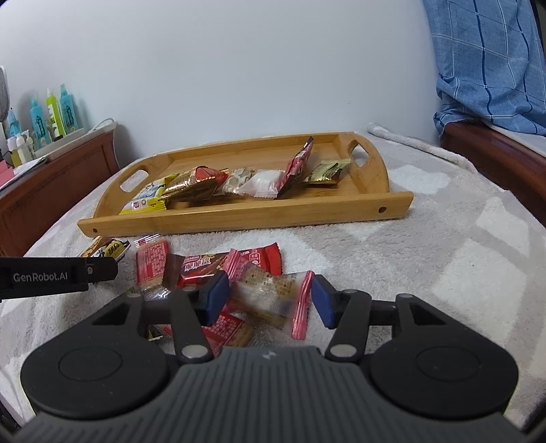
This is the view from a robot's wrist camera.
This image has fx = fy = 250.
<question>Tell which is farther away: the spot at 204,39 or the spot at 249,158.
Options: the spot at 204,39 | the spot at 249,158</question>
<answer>the spot at 204,39</answer>
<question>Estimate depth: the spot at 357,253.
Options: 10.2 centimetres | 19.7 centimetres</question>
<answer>19.7 centimetres</answer>
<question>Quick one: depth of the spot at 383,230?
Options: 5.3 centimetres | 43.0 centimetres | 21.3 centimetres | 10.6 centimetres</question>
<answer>21.3 centimetres</answer>
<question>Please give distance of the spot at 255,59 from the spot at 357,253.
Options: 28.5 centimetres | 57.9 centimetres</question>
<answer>57.9 centimetres</answer>
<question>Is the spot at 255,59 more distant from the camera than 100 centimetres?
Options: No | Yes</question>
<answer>No</answer>
